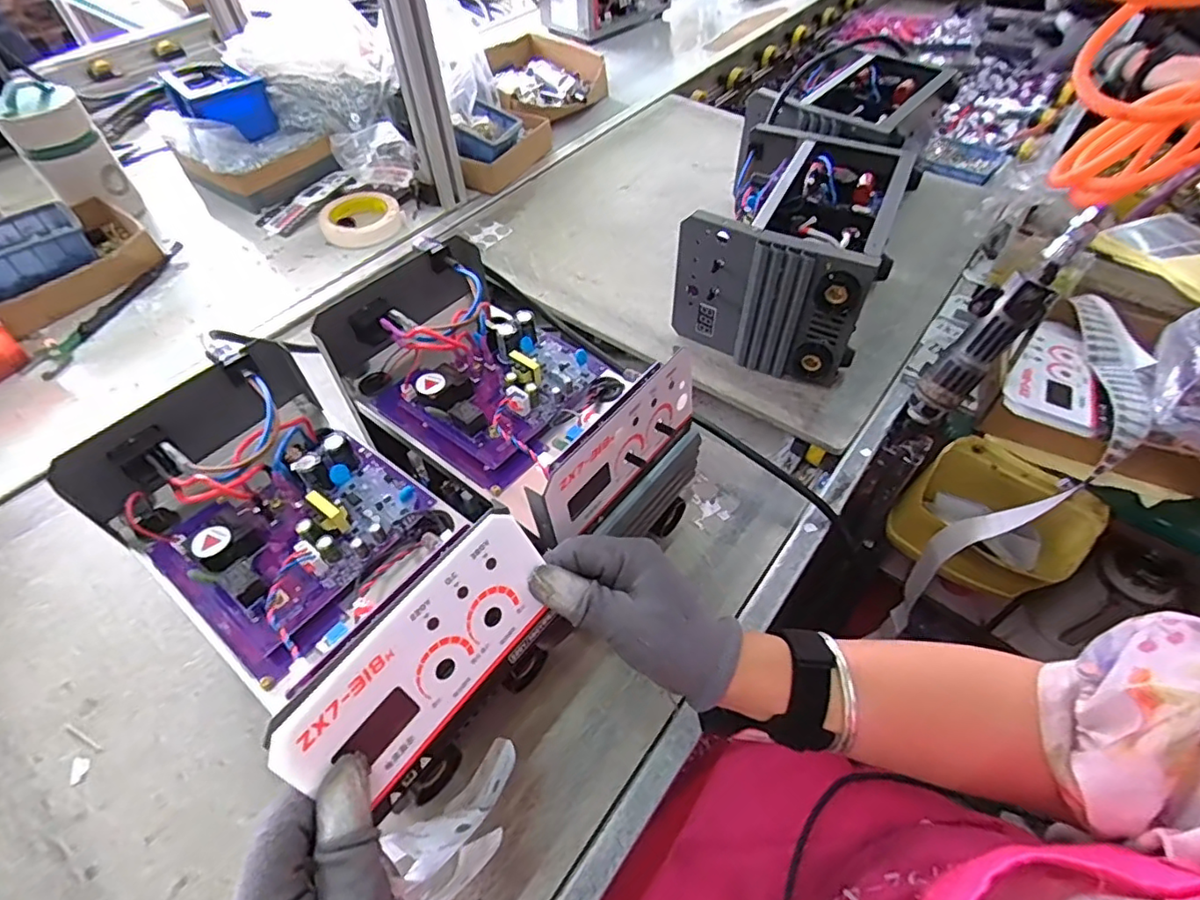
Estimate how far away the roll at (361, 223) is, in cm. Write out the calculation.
Opposite edges: (317, 219), (403, 219)
True size ≈ 11.9 cm
Apparent size = 403 − 317 = 86 px
Focal length ≈ 580 px
Depth = focal length × true size ÷ apparent size = 580 × 11.9 ÷ 86 = 80.3 cm
